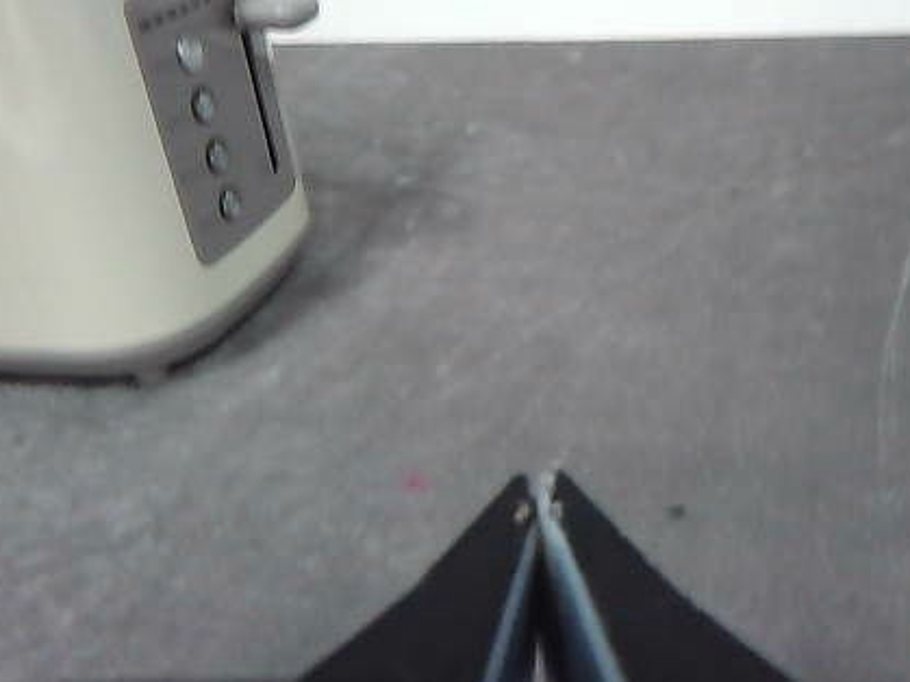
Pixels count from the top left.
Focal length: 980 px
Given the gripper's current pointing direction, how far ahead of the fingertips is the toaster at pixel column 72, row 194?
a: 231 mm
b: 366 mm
a
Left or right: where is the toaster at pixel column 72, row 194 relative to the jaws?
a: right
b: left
b
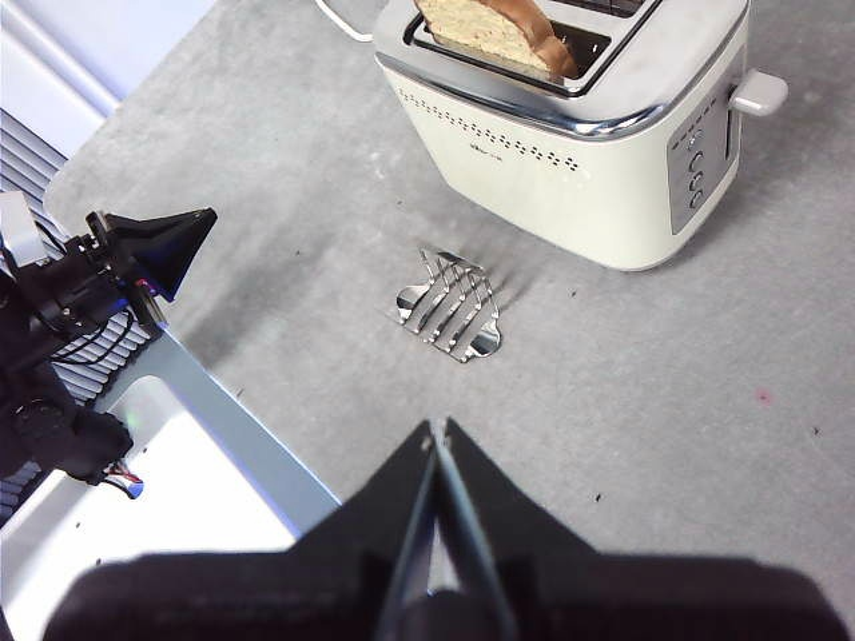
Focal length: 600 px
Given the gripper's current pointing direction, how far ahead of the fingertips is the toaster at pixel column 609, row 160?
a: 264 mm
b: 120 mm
a
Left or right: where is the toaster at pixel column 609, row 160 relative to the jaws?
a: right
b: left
a
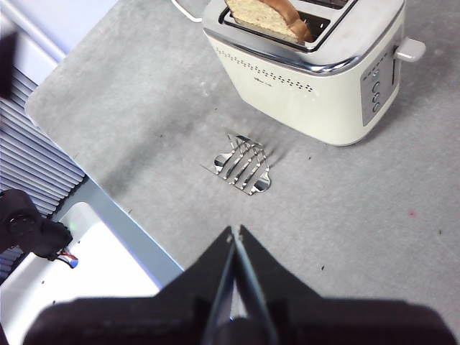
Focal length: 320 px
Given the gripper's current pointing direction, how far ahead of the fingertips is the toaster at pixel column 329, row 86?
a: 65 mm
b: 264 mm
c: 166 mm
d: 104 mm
b
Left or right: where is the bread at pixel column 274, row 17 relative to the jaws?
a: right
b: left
a
